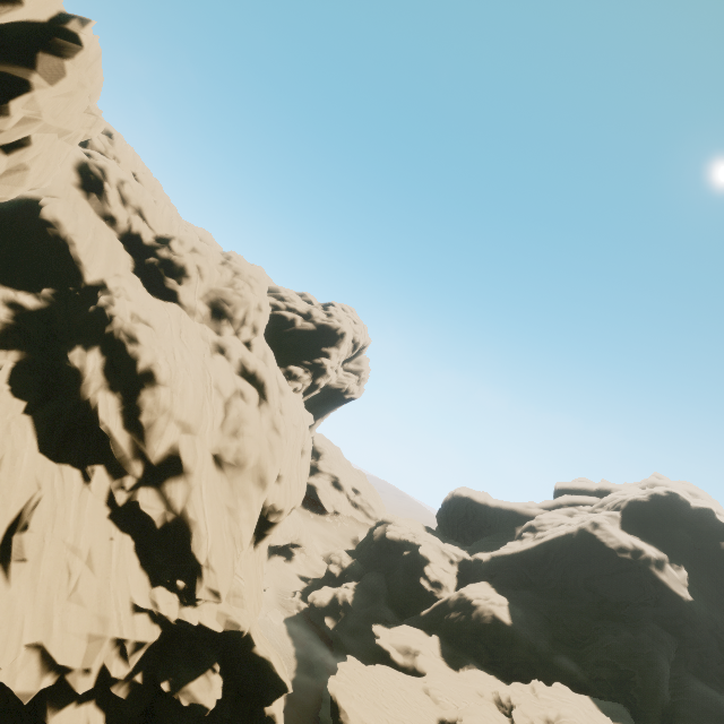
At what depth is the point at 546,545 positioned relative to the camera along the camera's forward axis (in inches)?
2237

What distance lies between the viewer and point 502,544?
66.4 meters

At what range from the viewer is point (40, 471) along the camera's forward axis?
17.8 meters

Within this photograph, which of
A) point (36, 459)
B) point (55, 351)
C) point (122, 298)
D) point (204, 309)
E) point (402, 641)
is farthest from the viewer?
point (402, 641)

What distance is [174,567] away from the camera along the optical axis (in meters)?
19.9

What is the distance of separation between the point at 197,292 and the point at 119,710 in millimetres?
27829

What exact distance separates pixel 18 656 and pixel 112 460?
8.69 metres

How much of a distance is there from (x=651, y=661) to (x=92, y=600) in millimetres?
58274

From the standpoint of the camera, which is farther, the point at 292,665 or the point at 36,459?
the point at 292,665

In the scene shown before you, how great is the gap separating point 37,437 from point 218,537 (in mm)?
10946

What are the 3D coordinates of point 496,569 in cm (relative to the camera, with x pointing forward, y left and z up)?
(5747, -2128, -3295)

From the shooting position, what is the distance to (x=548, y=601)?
51344 mm

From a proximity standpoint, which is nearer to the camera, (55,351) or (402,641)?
(55,351)

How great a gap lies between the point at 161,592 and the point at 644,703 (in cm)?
5446

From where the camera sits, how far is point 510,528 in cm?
7119

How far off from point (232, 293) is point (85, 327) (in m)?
13.1

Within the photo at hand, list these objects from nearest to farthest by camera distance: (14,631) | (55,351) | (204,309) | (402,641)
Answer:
(14,631)
(55,351)
(204,309)
(402,641)

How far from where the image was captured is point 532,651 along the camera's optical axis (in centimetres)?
4475

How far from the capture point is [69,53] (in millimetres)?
13188

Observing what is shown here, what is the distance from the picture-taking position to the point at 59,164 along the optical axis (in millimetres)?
15273

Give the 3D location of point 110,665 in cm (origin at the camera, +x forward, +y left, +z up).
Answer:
(1590, 1105, -1334)

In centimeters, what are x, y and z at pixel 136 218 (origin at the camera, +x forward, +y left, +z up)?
(3272, 2040, 1293)

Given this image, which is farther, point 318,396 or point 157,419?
point 318,396
